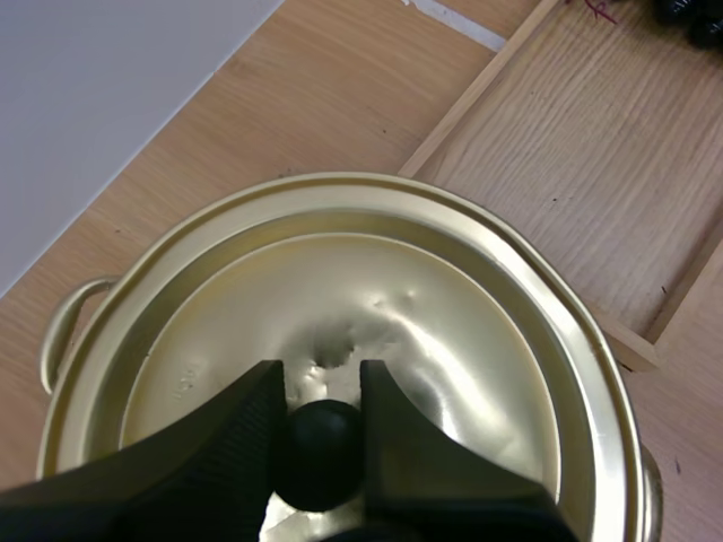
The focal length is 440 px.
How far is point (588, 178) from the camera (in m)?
0.25
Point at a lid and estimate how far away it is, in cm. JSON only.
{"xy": [322, 273], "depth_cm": 14.6}
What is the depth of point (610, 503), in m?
0.12
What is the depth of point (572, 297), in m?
0.13
